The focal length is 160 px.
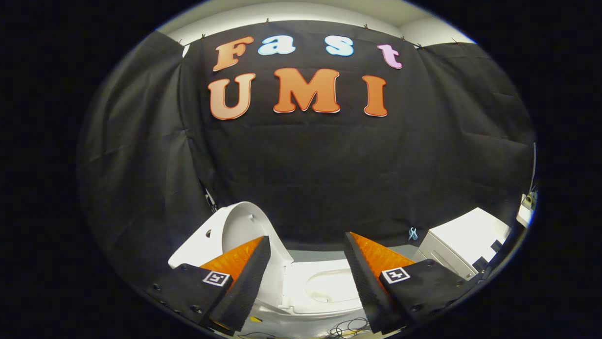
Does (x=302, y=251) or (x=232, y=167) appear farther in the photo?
(x=302, y=251)

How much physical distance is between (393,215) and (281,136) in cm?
101.3

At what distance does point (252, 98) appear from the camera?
79.9 centimetres

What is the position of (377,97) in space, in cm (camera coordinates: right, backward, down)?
(46.2, -80.7, -51.3)

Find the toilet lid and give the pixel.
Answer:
[244,227]

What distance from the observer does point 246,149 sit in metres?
0.925

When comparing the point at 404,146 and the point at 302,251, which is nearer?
the point at 404,146

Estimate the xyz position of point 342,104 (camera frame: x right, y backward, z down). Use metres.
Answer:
(0.229, -0.815, -0.425)

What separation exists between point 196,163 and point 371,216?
1309 mm

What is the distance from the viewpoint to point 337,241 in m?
1.136

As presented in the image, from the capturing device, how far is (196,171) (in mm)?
944

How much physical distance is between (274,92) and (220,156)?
0.568 metres

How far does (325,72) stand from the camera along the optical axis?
751 millimetres

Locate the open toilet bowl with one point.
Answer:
(327, 285)

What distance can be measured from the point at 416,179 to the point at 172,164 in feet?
5.387

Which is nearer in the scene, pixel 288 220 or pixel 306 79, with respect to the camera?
pixel 306 79

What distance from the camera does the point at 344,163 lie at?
92.4cm

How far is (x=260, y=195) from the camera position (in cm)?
103.9

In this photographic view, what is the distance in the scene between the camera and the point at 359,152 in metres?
0.902
